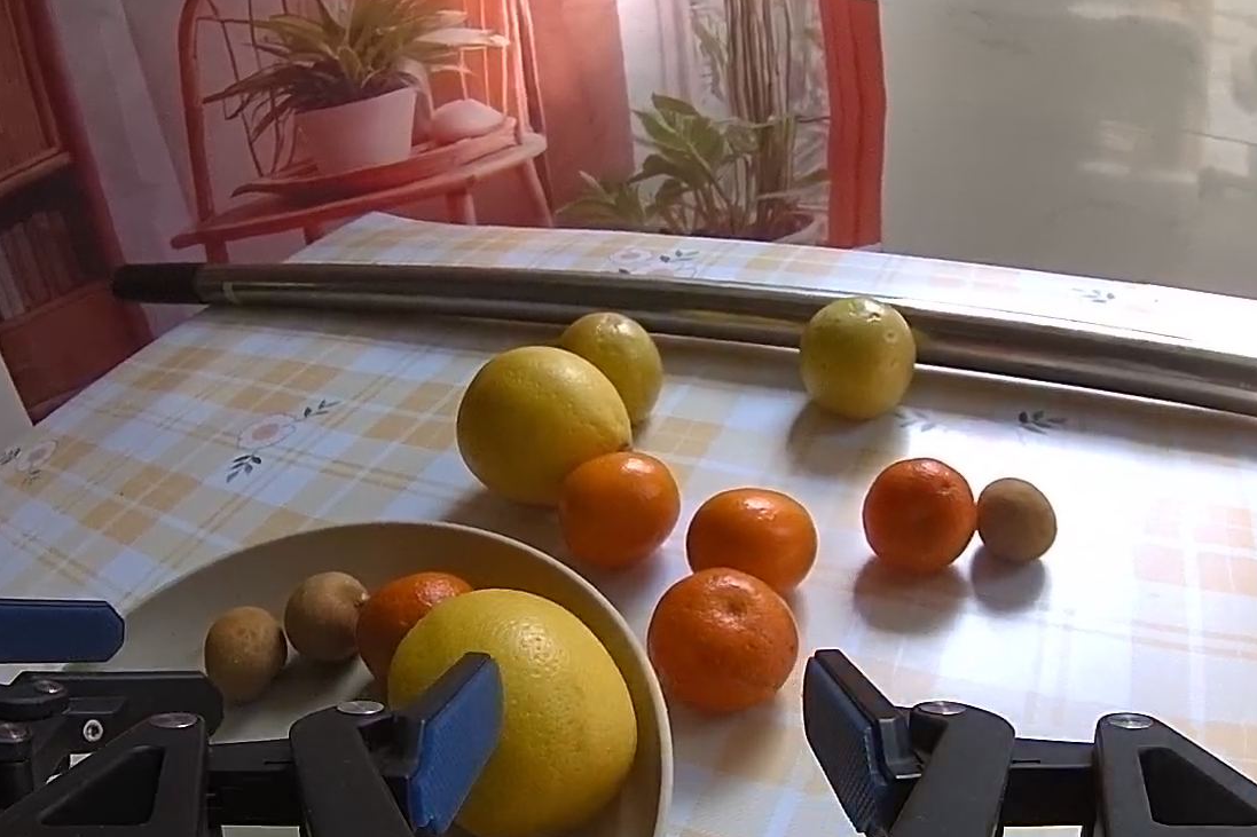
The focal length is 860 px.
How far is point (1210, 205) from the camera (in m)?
1.140
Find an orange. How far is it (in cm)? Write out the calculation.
Location: (721, 636)
Endpoints: (647, 640), (798, 640)
Size in pixels = 798 − 647 = 151 px
True size ≈ 3.9 cm
Distance = focal length × true size / size in pixels = 860 × 3.9 / 151 = 22.2 cm
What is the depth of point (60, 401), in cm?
89.0
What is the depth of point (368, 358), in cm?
43.7
